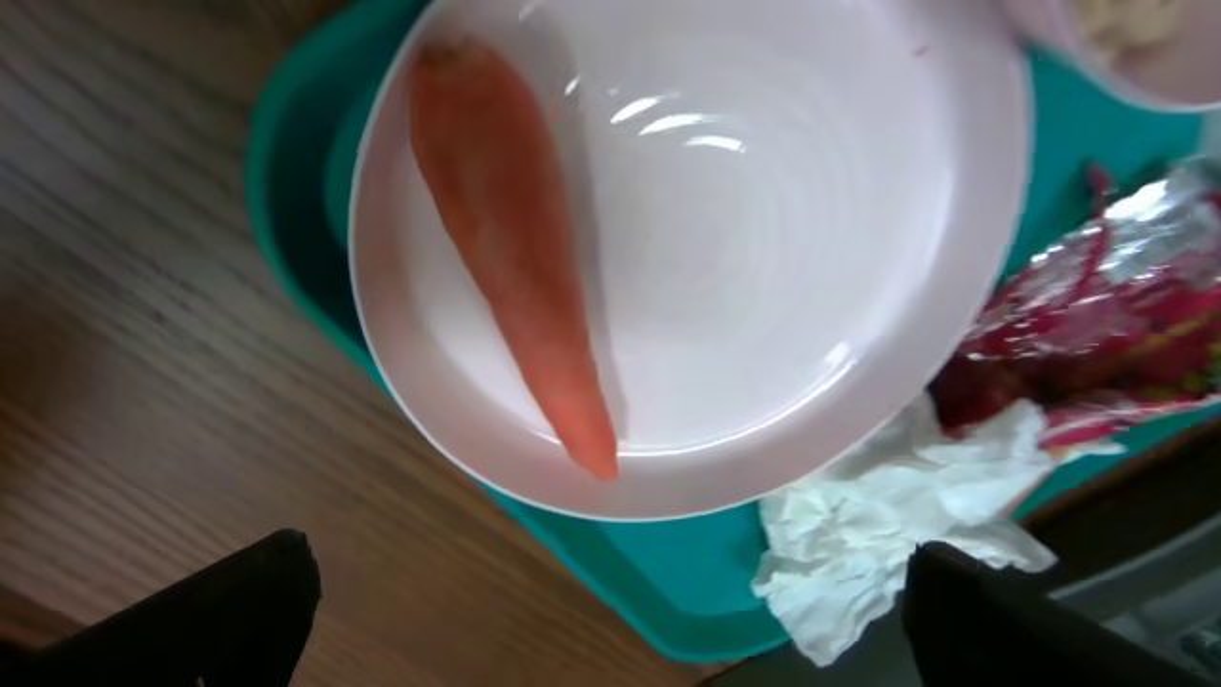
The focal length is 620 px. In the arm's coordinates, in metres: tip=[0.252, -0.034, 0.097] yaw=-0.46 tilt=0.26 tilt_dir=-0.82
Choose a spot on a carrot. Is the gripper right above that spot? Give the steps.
Carrot: pixel (510, 249)
Where the gripper would land: (536, 324)
Offset right in the picture: about -0.005 m
Offset up in the picture: about 0.022 m
Picture right, in the arm's axes = (cos(yaw), sin(yaw)) = (cos(-0.46), sin(-0.46)) = (0.896, -0.444)
Picture up, in the arm's axes = (-sin(yaw), cos(yaw)) = (0.444, 0.896)
Move = offset right * picture right + offset up * picture up = -0.005 * (0.896, -0.444) + 0.022 * (0.444, 0.896) = (0.005, 0.022) m
Goal = tip + move = (0.252, -0.034) + (0.005, 0.022) = (0.257, -0.012) m
Length of the move = sqrt(0.005^2 + 0.022^2) = 0.023 m
Lined up (within 0.02 m)? 0.023 >= 0.02, so no
